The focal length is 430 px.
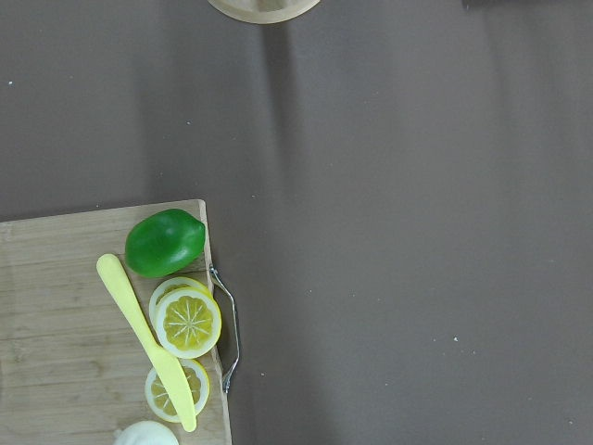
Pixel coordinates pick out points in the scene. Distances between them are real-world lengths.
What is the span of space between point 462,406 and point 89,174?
0.404 metres

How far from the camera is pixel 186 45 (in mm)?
401

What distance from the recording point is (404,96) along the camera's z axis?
0.386 metres

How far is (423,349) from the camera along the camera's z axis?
382 millimetres

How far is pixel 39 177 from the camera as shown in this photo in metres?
0.410

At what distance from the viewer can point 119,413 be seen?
0.384 metres

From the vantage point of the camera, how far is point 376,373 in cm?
38.5

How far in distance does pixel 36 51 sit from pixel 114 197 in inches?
6.40

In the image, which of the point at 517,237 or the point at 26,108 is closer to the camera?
the point at 517,237

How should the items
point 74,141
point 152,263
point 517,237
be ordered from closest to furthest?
point 152,263, point 517,237, point 74,141

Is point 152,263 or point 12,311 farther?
point 12,311

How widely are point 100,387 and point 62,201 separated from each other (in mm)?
177

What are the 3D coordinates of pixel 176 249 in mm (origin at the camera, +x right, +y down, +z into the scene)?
(-96, 23, 342)

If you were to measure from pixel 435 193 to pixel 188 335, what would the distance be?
0.250 metres

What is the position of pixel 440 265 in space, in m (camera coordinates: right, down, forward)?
(0.129, 0.040, 0.382)

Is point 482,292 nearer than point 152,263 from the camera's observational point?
No

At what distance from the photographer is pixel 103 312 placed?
0.388 metres

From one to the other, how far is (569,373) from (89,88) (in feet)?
1.673

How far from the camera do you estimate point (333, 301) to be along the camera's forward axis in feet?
1.275

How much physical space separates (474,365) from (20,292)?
1.371ft

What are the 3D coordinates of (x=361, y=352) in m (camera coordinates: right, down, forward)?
(0.059, 0.119, 0.386)

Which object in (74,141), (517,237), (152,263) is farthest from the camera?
(74,141)

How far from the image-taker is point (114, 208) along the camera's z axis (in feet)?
1.328
